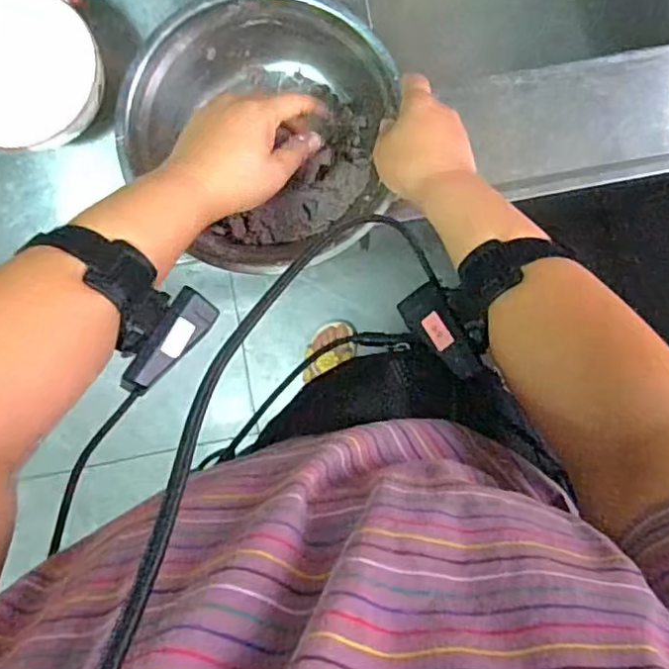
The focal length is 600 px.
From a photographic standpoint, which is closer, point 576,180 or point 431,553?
point 431,553

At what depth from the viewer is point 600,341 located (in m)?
0.30

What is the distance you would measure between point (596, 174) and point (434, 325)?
294 mm

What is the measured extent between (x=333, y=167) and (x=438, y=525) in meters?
0.38

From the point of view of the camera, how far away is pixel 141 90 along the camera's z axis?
19.63 inches

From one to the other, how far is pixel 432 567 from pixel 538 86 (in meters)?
0.47

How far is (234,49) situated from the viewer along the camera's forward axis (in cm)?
53.1

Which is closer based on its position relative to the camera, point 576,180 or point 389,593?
point 389,593

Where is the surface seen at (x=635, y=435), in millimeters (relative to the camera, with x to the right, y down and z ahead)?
(145, 47, 283)

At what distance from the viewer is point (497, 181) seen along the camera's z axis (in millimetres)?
544

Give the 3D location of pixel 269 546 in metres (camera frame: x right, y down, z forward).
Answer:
(-0.021, 0.072, 0.222)

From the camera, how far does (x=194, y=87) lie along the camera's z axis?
1.754 ft

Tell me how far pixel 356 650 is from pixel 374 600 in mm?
20

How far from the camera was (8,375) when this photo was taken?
30.3 centimetres

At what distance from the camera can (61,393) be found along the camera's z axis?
0.34 meters

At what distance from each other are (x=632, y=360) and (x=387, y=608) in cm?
17.5

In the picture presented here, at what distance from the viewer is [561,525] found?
0.25m

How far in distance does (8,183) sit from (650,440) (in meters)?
0.57

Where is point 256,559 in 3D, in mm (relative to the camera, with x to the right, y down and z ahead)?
(-24, 74, 217)

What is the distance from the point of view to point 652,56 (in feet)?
1.74
